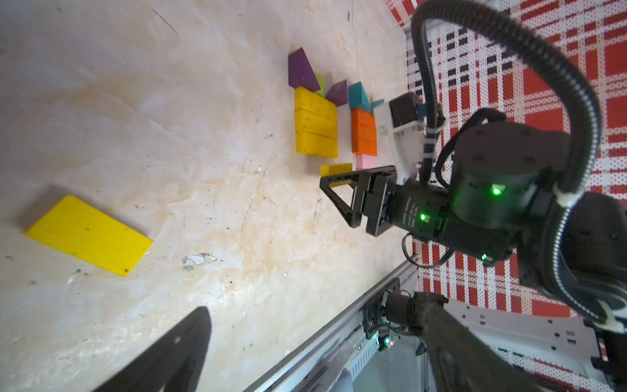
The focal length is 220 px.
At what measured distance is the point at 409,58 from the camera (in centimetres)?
75.7

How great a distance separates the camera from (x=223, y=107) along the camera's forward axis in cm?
24.3

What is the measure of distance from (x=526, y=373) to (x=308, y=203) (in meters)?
0.775

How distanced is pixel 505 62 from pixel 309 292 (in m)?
0.782

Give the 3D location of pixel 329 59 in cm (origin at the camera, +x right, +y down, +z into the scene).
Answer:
(2.3, -22.7, 39.8)

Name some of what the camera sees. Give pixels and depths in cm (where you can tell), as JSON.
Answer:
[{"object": "held yellow block", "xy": [333, 168]}, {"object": "loose yellow block", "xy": [88, 235], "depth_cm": 15.3}]

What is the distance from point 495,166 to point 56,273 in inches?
12.20

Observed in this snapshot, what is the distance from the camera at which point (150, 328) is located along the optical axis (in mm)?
189

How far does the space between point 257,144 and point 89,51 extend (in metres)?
0.154

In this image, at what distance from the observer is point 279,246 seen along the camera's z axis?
0.985 feet

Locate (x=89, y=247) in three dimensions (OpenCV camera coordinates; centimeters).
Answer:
(-15.9, 3.5, 15.4)

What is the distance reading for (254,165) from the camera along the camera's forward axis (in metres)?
0.272

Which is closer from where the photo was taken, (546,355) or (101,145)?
(101,145)

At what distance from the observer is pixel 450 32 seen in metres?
0.701

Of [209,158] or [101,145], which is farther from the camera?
[209,158]

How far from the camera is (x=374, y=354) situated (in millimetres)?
501

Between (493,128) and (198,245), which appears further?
(198,245)

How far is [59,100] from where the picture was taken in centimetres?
15.3
